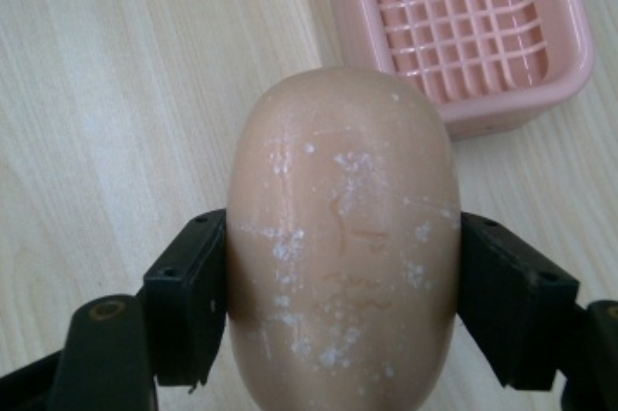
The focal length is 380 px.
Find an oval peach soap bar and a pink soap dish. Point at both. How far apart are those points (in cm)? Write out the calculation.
Oval peach soap bar: pixel (342, 197), depth ≈ 6.9 cm
Pink soap dish: pixel (496, 56), depth ≈ 14.9 cm
Offset across the image ≈ 9.1 cm
Depth offset = 14.9 - 6.9 = 8.0 cm
Straight-line distance = √(offset across the image² + depth offset²) = √(9.1² + 8.0²) = 12.1 cm
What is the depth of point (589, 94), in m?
0.174
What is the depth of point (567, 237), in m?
0.167
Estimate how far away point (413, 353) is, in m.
0.073
